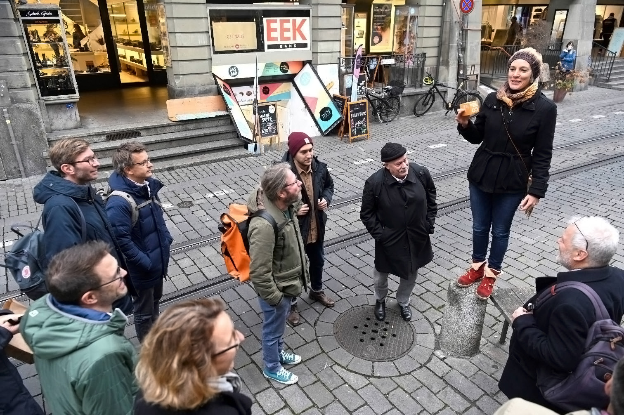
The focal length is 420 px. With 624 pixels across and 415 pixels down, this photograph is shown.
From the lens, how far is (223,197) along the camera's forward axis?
24.8 ft

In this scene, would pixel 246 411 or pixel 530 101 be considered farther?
pixel 530 101

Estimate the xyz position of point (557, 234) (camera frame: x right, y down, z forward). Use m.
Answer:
(3.67, 0.41, 6.28)

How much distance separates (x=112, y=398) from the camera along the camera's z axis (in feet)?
6.40

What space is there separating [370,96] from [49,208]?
35.9ft

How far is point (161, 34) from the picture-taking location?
10453mm

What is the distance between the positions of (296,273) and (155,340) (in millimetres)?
1926

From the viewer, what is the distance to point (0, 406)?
7.55 ft

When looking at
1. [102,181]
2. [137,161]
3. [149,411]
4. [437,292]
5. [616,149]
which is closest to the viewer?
[149,411]

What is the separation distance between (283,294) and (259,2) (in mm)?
11213

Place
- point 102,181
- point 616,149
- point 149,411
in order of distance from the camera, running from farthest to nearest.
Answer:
point 616,149, point 102,181, point 149,411

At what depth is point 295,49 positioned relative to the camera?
1149cm

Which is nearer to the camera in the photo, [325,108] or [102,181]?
[102,181]

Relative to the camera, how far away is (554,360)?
235cm

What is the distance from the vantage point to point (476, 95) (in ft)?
43.9

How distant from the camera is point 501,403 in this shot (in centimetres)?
352

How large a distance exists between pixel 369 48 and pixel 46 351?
15.3m

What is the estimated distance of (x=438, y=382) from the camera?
3.74m

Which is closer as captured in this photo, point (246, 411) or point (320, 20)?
point (246, 411)

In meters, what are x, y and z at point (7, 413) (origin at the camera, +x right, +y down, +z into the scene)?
(-1.69, 1.14, 2.33)

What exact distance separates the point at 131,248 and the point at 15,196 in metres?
5.67

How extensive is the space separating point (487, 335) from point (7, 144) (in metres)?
9.00

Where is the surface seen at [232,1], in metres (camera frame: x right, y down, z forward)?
(-2.45, -6.40, 13.05)
